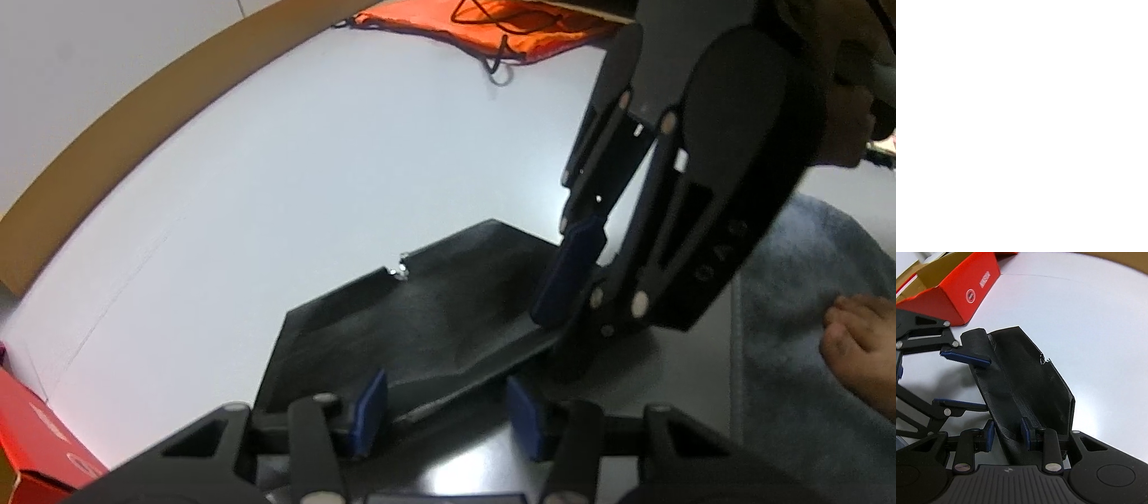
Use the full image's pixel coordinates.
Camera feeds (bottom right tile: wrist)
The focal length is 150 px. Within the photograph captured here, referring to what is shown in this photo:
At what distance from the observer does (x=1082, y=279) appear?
0.780ft

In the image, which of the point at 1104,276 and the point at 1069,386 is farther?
the point at 1104,276

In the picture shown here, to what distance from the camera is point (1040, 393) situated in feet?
0.479

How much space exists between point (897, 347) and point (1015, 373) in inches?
4.67

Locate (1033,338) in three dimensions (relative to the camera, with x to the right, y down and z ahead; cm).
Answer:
(1.6, -5.1, 19.6)

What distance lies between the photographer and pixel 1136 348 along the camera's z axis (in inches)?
6.28

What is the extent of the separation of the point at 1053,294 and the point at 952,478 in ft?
0.879

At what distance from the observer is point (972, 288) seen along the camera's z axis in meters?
0.225

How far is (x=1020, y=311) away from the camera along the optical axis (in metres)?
0.225

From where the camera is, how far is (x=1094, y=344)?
0.174 meters

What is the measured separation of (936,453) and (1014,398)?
88 millimetres

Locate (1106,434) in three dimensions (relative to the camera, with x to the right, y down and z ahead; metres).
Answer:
(0.086, 0.054, 0.130)

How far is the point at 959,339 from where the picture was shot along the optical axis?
0.757 ft

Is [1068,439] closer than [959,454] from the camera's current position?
No

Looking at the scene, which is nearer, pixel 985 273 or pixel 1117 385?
pixel 1117 385

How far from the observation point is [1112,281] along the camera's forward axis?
8.86 inches

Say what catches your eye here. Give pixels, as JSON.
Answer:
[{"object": "red cardboard box", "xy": [952, 293]}]

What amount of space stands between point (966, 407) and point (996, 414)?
0.098ft
